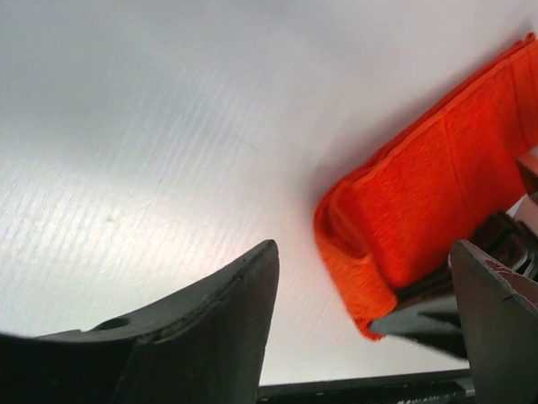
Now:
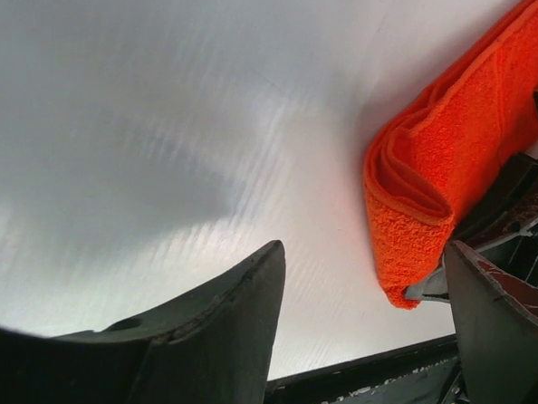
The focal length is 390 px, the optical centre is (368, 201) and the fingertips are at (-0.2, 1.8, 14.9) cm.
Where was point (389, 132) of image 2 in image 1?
[338, 186]
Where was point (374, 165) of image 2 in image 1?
[321, 213]
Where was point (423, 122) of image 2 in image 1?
[366, 176]
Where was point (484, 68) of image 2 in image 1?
[429, 132]
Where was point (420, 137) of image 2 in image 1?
[364, 188]
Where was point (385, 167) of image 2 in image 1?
[329, 214]
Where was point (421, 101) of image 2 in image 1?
[372, 160]
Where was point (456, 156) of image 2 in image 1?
[405, 205]
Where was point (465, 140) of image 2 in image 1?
[414, 192]
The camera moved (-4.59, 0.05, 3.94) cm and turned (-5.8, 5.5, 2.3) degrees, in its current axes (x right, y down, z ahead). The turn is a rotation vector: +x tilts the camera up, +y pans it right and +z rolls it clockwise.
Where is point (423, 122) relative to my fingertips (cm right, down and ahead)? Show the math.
Same point in image 1: (366, 176)
Lens distortion: small
Corrected for the turn = (366, 176) rotated by (5.8, -5.5, -2.3) degrees = (326, 137)
Disparity in x = 326 - 423 = -97 px
Pixels from centre = 326 - 368 = -42 px
Depth = (focal length * move right - pixels from centre * move ahead) / disparity = (390 * (-4.59) - (-42) * 3.94) / (-97) = (-1790.1 - (-165.48)) / (-97) = -1624.62 / (-97) = 16.7 cm
Right of the camera = (x - centre x) * depth / focal length = (423 - 368) * 16.7 / 390 = 2.4 cm
Down from the camera = (y - centre y) * depth / focal length = (122 - 201) * 16.7 / 390 = -3.4 cm
Offset = (right, down, depth) - fingertips = (2.4, -3.4, 16.7) - (-0.2, 1.8, 14.9) = (2.6, -5.2, 1.8) cm
Would the fingertips close on that exact spot? no
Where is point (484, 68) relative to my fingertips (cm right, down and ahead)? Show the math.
Same point in image 1: (429, 132)
Lens distortion: small
Corrected for the turn = (429, 132) rotated by (5.8, -5.5, -2.3) degrees = (388, 90)
Disparity in x = 388 - 484 = -96 px
Pixels from centre = 388 - 368 = 20 px
Depth = (focal length * move right - pixels from centre * move ahead) / disparity = (390 * (-4.59) - 20 * 3.94) / (-96) = (-1790.1 - 78.8) / (-96) = -1868.9 / (-96) = 19.5 cm
Right of the camera = (x - centre x) * depth / focal length = (484 - 368) * 19.5 / 390 = 5.8 cm
Down from the camera = (y - centre y) * depth / focal length = (68 - 201) * 19.5 / 390 = -6.7 cm
Offset = (right, down, depth) - fingertips = (5.8, -6.7, 19.5) - (-0.2, 1.8, 14.9) = (6.0, -8.5, 4.6) cm
Would the fingertips close on that exact spot? no
